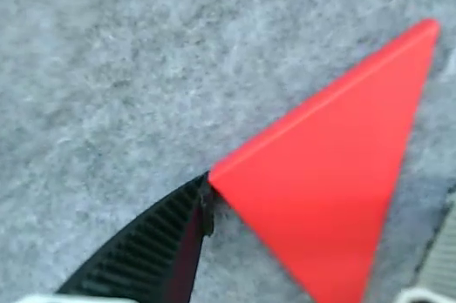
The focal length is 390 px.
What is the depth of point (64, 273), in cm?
13.5
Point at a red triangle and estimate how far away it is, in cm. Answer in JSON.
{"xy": [309, 182], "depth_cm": 10.3}
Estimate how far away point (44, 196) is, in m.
0.123
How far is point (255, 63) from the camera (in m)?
0.102
